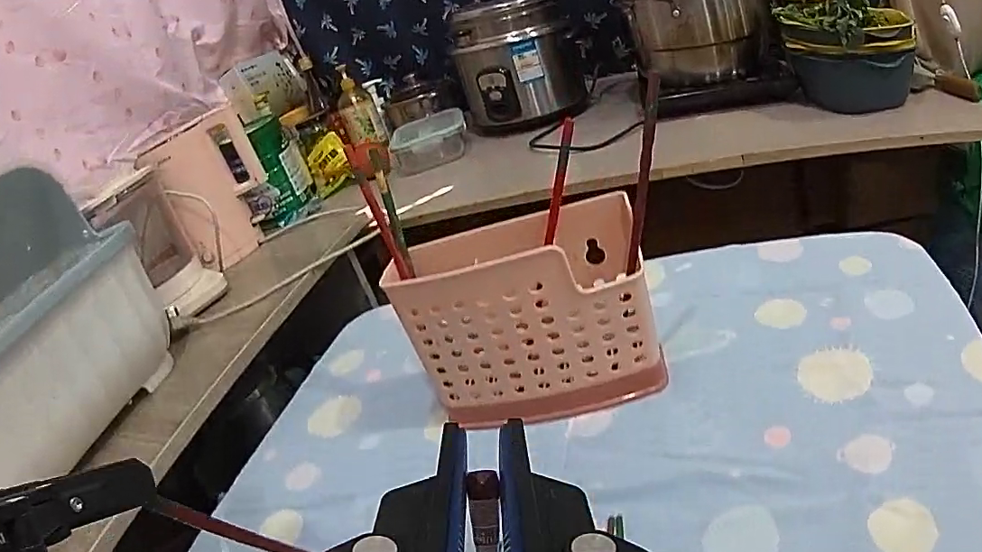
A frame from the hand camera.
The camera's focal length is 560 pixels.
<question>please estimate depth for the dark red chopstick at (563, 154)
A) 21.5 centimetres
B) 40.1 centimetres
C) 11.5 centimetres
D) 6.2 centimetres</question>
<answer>B</answer>
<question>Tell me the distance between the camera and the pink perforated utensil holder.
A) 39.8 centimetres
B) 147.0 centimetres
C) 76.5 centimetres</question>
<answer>A</answer>
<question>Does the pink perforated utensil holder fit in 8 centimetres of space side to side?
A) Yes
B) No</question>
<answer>B</answer>
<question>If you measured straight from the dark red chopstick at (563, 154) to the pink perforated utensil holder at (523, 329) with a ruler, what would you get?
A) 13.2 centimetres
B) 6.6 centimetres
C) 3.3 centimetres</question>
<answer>A</answer>
